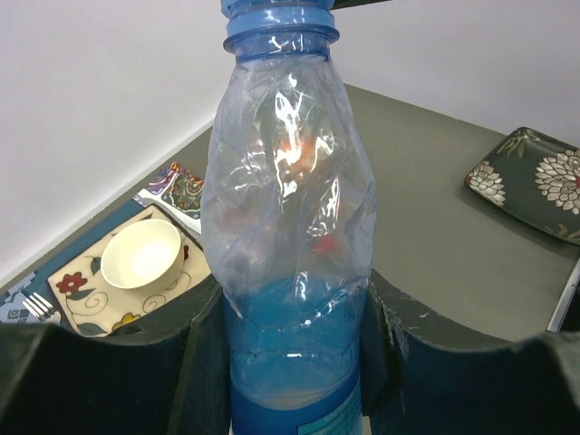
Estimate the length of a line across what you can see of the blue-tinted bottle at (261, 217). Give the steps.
True size: about 5.1 cm
Edge pixels: (200, 217), (375, 217)
Apparent size = 375 - 200 = 175 px
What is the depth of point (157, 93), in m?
0.696
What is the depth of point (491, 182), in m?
0.574
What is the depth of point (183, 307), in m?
0.091
